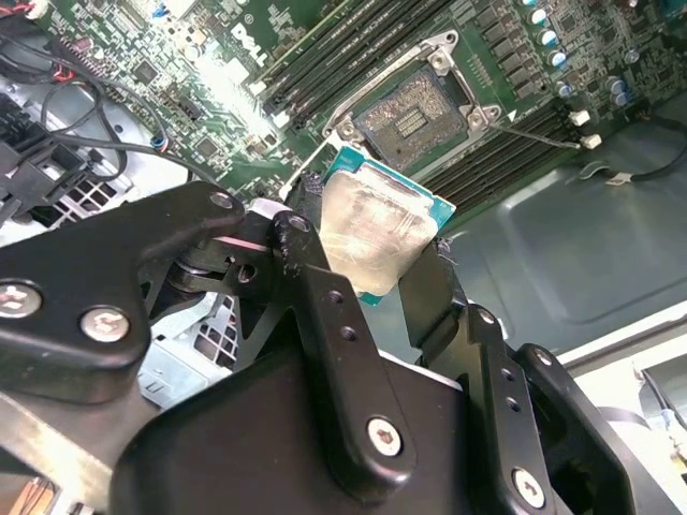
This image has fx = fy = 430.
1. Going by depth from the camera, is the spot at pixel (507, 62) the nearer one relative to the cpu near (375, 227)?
no
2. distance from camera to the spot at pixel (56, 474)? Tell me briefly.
Roughly 5.6 cm from the viewpoint.
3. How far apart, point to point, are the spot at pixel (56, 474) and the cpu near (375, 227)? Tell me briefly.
Best guess: 10.9 cm.
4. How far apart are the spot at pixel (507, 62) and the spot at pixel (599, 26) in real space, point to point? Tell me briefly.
The distance is about 5.5 cm.
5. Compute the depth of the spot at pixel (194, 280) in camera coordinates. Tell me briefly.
Looks like 9.9 cm.
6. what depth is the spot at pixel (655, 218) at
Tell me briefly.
About 22.7 cm.
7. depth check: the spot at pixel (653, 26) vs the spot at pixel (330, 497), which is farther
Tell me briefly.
My answer is the spot at pixel (653, 26).
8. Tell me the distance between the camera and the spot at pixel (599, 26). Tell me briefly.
24.7 cm from the camera.
